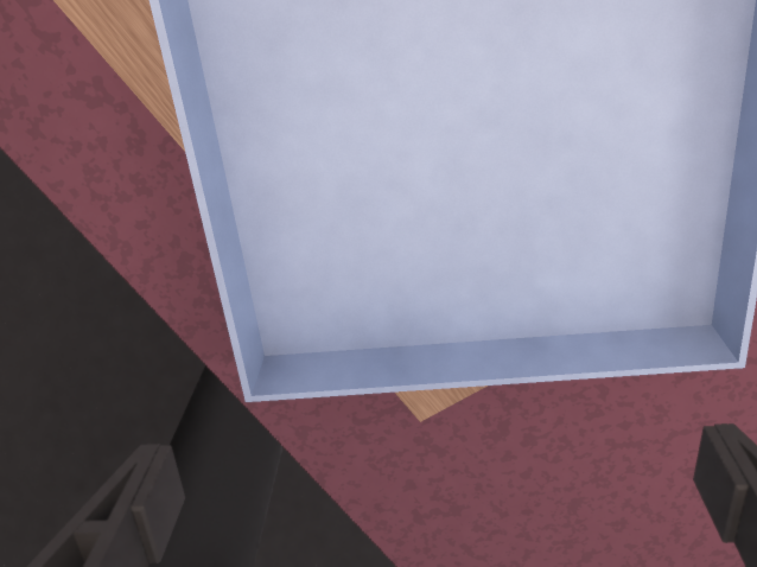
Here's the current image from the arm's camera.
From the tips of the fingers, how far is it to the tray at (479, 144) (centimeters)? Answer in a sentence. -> Distance from the claw tips to the tray at (479, 144) is estimated at 21.0 centimeters.
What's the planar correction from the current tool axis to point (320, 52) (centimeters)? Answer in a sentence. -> The planar move that aligns the end effector with point (320, 52) is 4.5 centimeters left and 3.4 centimeters up.
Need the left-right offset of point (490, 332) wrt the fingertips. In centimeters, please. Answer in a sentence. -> The left/right displacement of point (490, 332) relative to the tool tip is 3.5 centimeters right.
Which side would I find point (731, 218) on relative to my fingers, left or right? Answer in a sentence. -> From the hand's current position, point (731, 218) is to the right.
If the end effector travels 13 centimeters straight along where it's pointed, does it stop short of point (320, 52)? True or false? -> true
